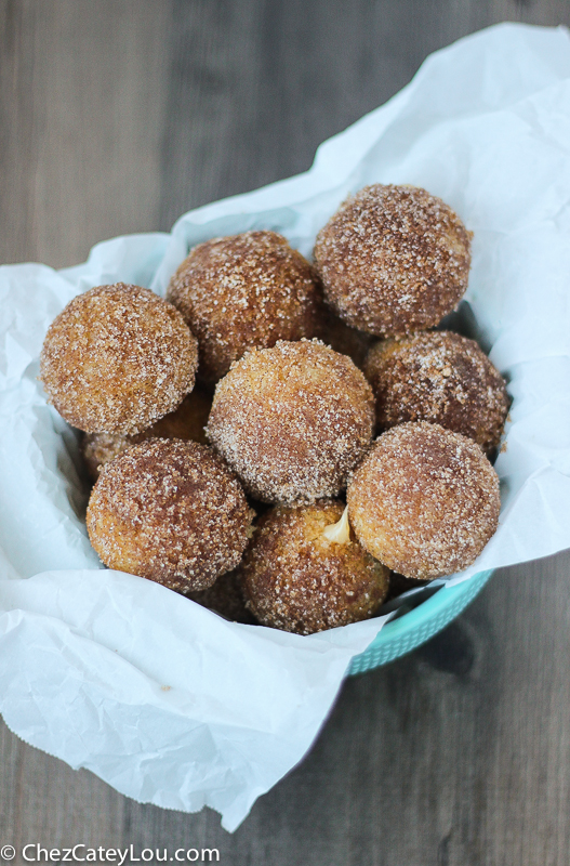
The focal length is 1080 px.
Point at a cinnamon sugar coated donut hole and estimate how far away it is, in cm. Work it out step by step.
Position in the image: (292, 420)
Edges: (229, 463), (361, 375)
Apparent size = sqrt((361 - 229)^2 + (463 - 375)^2) = 159 px
Physical size: about 4.0 cm
Depth = focal length * physical size / apparent size = 1080 * 4.0 / 159 = 27.2 cm
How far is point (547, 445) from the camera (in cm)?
28.2
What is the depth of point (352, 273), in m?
0.281
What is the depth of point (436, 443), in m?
0.266
